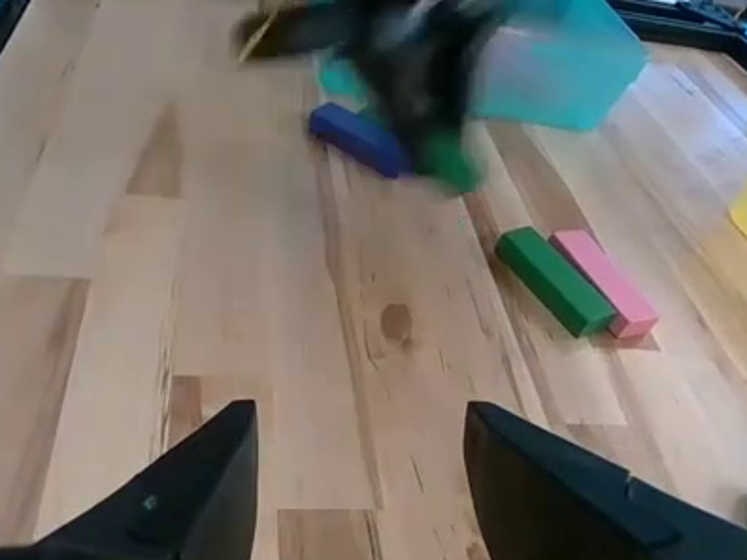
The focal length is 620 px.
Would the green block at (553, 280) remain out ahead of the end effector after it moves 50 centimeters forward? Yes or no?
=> no
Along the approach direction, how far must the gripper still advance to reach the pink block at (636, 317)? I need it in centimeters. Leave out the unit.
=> 21.9
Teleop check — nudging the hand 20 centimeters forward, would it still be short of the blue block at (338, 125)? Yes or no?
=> yes
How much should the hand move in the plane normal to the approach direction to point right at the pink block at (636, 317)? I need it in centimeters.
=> right: 16.3, down: 6.0
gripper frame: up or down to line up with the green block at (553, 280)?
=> down
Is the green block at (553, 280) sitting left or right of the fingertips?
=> right
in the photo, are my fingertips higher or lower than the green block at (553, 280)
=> lower
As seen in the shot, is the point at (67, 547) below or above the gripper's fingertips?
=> below
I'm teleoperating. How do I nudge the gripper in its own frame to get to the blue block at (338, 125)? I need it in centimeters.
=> right: 0.2, up: 3.4, forward: 33.5
